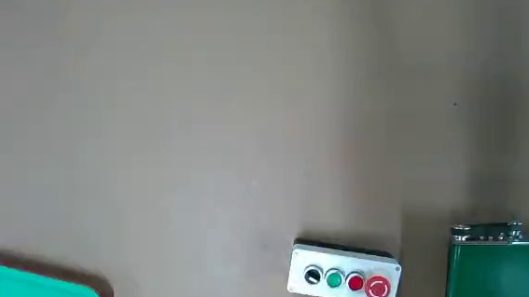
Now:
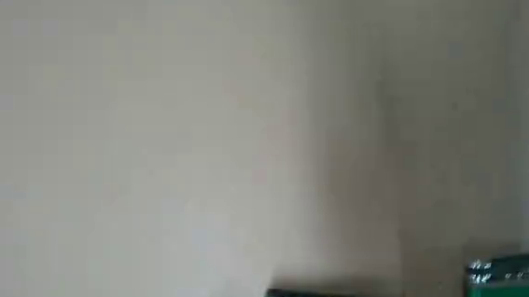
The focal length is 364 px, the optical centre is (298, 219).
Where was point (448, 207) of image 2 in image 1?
[441, 182]
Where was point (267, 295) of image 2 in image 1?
[296, 242]
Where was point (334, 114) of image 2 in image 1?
[358, 103]
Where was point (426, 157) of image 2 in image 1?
[428, 142]
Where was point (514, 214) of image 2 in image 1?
[492, 191]
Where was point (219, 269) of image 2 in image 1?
[259, 220]
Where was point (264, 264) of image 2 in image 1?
[294, 218]
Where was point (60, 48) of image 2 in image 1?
[142, 35]
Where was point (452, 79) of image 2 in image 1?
[454, 81]
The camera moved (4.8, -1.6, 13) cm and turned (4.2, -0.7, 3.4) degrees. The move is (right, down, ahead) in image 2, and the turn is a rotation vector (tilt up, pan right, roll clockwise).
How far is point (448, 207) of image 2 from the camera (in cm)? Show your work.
In image 1: (441, 182)
Lens distortion: small
Without the rotation = (441, 182) rotated by (-4.2, 0.7, -3.4) degrees = (444, 200)
Disparity in y = 200 - 207 = -7 px, too small to triangulate
Estimated depth ~ 47.0 cm
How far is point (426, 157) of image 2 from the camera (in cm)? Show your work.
In image 1: (428, 142)
Lens distortion: small
Without the rotation = (428, 142) rotated by (-4.2, 0.7, -3.4) degrees = (427, 162)
Disparity in y = 162 - 157 = 5 px, too small to triangulate
Estimated depth ~ 46.2 cm
